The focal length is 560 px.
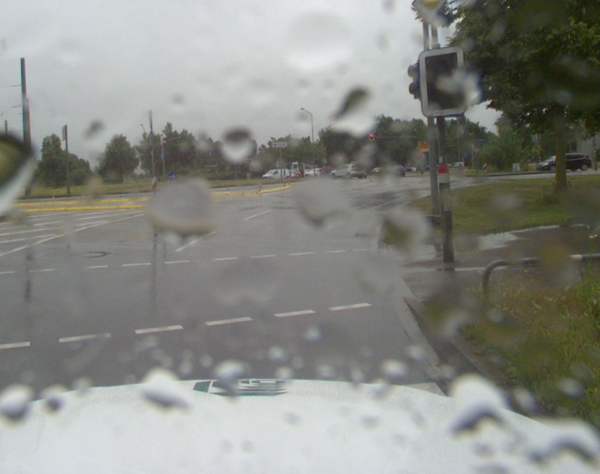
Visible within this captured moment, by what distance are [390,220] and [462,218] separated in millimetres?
1780

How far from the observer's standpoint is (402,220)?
548 inches

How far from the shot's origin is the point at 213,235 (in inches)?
495

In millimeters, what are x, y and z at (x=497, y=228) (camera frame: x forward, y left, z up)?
(12365, -4008, 258)

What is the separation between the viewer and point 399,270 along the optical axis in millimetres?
8559

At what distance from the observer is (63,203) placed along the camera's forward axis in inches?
987

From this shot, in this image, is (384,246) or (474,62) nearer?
(384,246)

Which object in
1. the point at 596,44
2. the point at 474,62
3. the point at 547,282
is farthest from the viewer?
the point at 474,62

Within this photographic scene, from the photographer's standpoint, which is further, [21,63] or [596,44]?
[21,63]

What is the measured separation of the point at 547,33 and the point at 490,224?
5.78 metres

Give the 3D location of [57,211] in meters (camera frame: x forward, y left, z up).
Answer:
(20.21, 9.28, 0.96)

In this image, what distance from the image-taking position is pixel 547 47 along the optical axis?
14.8 meters

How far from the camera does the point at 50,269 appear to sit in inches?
329

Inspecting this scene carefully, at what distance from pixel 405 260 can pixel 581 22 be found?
352 inches

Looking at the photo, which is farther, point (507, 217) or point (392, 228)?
point (507, 217)

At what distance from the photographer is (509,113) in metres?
24.7

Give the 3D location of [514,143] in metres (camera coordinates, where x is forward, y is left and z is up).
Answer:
(68.89, -24.76, 11.24)

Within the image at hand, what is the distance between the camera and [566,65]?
17.1m

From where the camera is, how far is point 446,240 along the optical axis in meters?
11.0

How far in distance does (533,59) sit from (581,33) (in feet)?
3.98

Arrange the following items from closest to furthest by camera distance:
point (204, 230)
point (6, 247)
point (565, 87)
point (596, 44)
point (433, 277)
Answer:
point (433, 277), point (6, 247), point (204, 230), point (596, 44), point (565, 87)

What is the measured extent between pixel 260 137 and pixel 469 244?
119ft

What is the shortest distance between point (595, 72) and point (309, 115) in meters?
31.3
